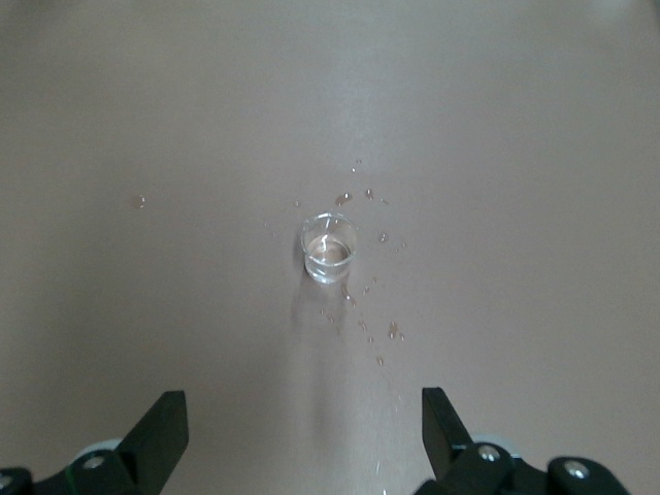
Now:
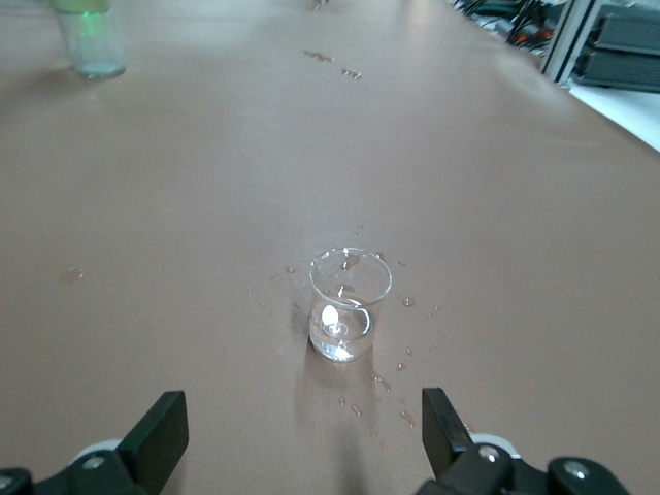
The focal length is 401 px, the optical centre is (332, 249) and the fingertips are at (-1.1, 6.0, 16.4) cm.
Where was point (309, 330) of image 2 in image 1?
[305, 260]
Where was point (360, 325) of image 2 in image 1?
[342, 256]
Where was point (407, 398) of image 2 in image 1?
[366, 314]
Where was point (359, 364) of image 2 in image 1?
[337, 286]
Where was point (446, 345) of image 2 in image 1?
[402, 276]
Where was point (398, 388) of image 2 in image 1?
[361, 305]
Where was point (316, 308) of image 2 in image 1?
[309, 246]
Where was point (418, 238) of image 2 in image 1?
[404, 176]
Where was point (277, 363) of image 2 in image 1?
[280, 283]
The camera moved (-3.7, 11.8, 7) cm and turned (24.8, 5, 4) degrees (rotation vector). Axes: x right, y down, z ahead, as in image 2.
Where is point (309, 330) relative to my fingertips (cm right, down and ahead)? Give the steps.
Match in image 1: (305, 260)
Lens distortion: small
With the camera's turn undone = (305, 260) rotated by (-24.8, -5, -4) degrees = (271, 453)
Parallax in y = 453 - 330 = 123 px
Pixels from centre = 453 - 249 = 204 px
Depth = (focal length * move down - pixels from centre * move ahead) / parallax = (401 * 11.8 - 204 * 7) / 123 = (4731.8 - 1428) / 123 = 3303.8 / 123 = 26.9 cm
Right of the camera = (x - centre x) * depth / focal length = (309 - 332) * 26.9 / 401 = -1.5 cm
Down from the camera = (y - centre y) * depth / focal length = (330 - 249) * 26.9 / 401 = 5.4 cm
From the fingertips = (right, down, depth) - fingertips = (-1.5, 5.4, 26.9) - (-1.1, 6.0, 16.4) = (-0.4, -0.6, 10.5) cm
Between the fingers? no
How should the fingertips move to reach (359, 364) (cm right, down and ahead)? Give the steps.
Match in image 1: (337, 286)
Lens distortion: small
With the camera's turn undone = (337, 286) rotated by (-24.8, -5, -4) degrees = (309, 482)
Parallax in y = 482 - 364 = 118 px
Pixels from centre = 482 - 249 = 233 px
Depth = (focal length * move down - pixels from centre * move ahead) / parallax = (401 * 11.8 - 233 * 7) / 118 = (4731.8 - 1631) / 118 = 3100.8 / 118 = 26.3 cm
Right of the camera = (x - centre x) * depth / focal length = (359 - 332) * 26.3 / 401 = 1.8 cm
Down from the camera = (y - centre y) * depth / focal length = (364 - 249) * 26.3 / 401 = 7.5 cm
From the fingertips = (right, down, depth) - fingertips = (1.8, 7.5, 26.3) - (-1.1, 6.0, 16.4) = (2.9, 1.5, 9.9) cm
Between the fingers? no
